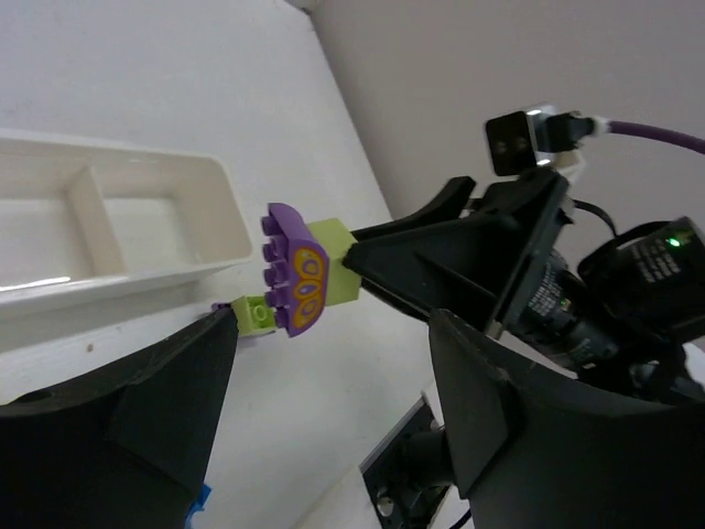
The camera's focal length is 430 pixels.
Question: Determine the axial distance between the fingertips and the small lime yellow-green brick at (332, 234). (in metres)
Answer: ~0.069 metres

